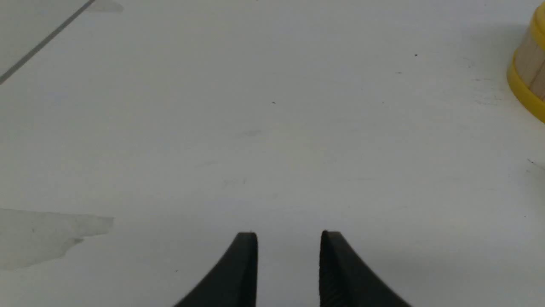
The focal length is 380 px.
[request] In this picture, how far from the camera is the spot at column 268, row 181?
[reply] 29.5 cm.
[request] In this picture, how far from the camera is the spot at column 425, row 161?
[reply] 31.3 cm.
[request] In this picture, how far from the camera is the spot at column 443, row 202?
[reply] 28.1 cm.
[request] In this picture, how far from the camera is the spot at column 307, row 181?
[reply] 29.5 cm.
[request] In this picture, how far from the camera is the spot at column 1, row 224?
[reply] 26.5 cm.
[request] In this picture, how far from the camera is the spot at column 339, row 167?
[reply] 30.7 cm.
